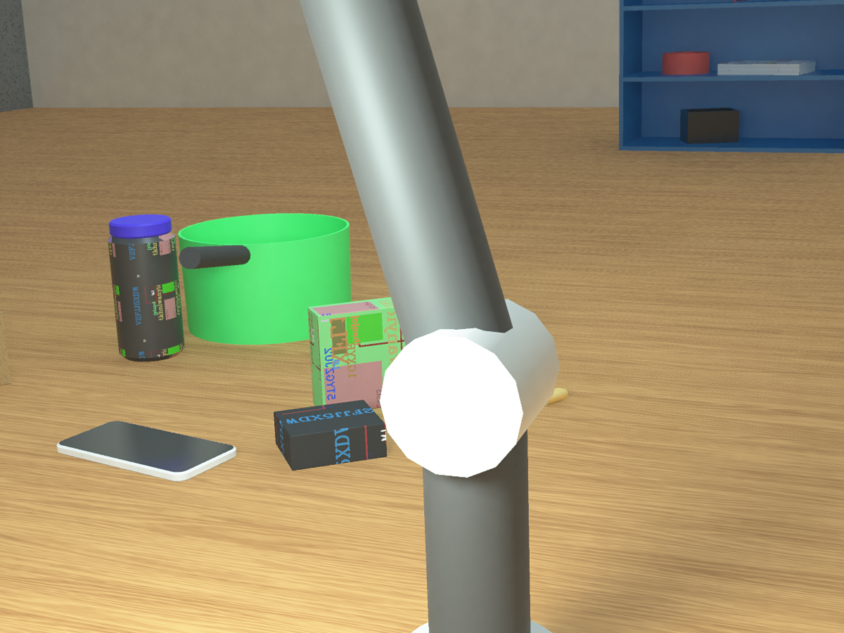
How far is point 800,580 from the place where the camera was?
2.626 feet

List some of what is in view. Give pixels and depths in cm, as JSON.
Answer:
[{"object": "jar", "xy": [145, 288], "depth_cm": 132.0}, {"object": "box", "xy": [330, 435], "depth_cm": 102.1}]

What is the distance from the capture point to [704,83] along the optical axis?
304.0cm

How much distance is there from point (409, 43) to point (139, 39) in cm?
431.4

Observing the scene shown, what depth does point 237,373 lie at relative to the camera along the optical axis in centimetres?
129.1

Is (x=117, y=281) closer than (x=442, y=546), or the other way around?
(x=442, y=546)

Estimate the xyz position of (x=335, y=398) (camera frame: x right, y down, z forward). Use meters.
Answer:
(-0.080, 0.076, 1.149)

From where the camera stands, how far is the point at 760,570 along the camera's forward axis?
32.11 inches

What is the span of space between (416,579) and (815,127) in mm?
2425

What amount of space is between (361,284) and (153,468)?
69.3 centimetres

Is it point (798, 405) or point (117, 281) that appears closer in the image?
point (798, 405)

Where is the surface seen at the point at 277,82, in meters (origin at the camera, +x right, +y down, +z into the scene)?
(-0.521, -0.843, 4.487)

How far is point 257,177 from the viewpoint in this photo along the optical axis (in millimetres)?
2727

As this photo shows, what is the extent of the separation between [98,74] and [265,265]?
366.3 cm

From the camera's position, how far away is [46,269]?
1848mm

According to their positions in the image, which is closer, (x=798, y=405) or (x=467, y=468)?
(x=467, y=468)

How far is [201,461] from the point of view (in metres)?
1.025

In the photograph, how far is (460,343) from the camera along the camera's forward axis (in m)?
0.580
